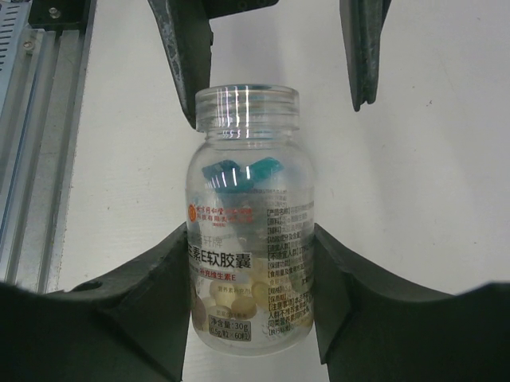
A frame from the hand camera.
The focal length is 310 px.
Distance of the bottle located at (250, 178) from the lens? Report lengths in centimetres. Approximately 10.0 cm
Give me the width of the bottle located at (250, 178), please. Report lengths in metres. Approximately 0.046 m
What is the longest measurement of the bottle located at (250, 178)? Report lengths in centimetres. Approximately 9.2 cm
